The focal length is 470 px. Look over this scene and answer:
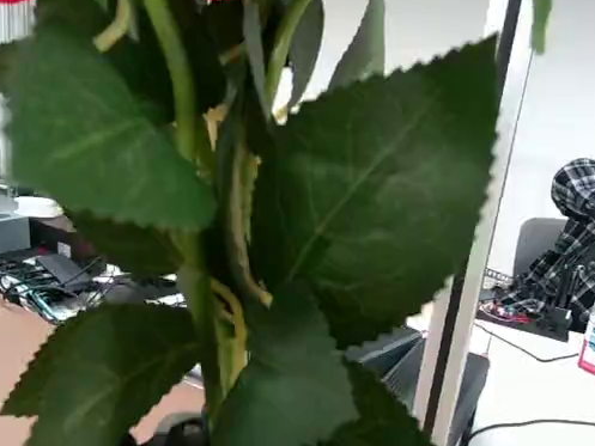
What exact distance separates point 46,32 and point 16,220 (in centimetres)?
120.3

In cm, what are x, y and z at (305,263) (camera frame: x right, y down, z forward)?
(0.1, 0.7, 7.8)

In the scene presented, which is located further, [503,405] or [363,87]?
[503,405]

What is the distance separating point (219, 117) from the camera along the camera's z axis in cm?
8.2

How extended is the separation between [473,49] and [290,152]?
0.099 feet

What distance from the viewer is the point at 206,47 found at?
7.8cm

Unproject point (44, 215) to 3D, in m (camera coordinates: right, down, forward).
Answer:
(-0.635, -0.018, 1.129)

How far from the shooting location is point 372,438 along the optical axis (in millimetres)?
77

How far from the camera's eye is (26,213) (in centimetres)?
111.4

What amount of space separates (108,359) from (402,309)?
50 mm

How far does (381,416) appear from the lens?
79 millimetres

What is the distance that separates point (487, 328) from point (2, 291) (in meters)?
1.05

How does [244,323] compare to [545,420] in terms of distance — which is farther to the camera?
[545,420]

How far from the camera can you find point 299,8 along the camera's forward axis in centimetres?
8.7

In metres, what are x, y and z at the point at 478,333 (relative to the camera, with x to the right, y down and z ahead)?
(0.386, 0.237, 1.006)

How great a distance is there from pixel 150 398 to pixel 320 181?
0.151ft

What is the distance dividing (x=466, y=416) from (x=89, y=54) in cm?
74.6

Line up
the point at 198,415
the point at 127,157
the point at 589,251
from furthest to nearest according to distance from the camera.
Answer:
the point at 589,251 → the point at 198,415 → the point at 127,157

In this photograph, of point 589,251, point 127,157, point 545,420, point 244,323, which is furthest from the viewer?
point 589,251

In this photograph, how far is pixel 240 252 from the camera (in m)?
0.08

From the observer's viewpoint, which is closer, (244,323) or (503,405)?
(244,323)

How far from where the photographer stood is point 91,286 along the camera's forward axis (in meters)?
0.99

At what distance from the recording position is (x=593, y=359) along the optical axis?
813mm
